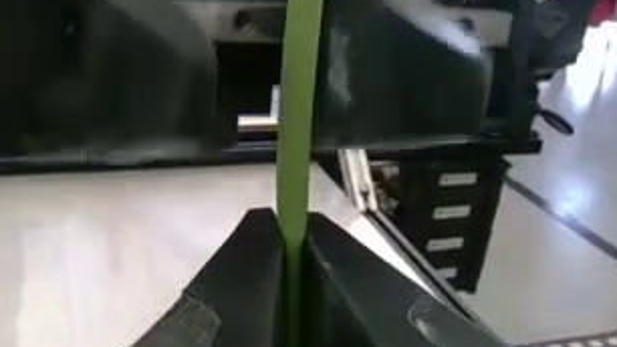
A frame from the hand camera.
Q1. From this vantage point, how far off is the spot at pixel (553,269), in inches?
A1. Estimated at 93.5in.

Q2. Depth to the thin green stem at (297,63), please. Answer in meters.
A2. Depth: 0.091m.

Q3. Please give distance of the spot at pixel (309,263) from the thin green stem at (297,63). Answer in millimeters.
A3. Roughly 28mm in a straight line.

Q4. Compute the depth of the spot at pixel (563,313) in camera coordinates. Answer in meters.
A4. Close to 2.132m.

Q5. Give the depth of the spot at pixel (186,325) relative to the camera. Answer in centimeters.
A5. 6.9cm.

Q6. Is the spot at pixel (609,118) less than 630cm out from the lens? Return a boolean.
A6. true

